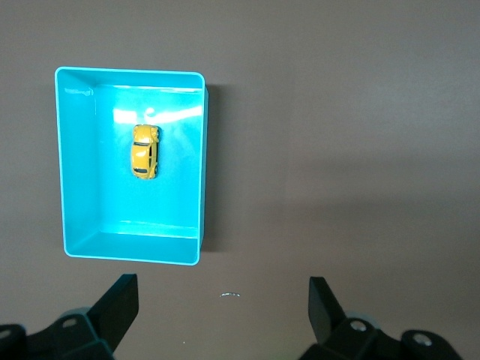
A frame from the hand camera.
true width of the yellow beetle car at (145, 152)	4.7 centimeters.
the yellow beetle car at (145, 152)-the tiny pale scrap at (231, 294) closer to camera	The yellow beetle car.
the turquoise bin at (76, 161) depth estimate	51.4 centimeters.
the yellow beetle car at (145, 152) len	10.2 centimeters.
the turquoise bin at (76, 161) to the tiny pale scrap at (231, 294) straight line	40.3 centimeters.
